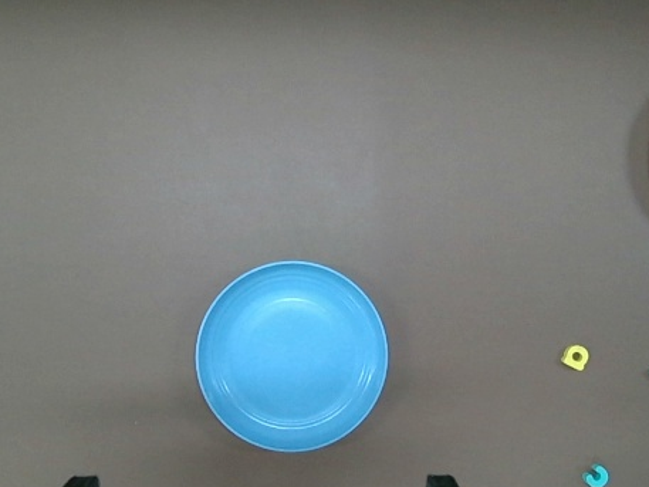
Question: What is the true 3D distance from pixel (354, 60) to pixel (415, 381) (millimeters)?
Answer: 350

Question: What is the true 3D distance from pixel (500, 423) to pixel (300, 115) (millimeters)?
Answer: 398

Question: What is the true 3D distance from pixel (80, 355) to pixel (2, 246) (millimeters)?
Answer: 140

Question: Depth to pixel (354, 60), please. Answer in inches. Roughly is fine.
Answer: 24

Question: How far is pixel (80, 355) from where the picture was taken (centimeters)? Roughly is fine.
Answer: 56

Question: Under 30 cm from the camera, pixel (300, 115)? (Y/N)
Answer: N

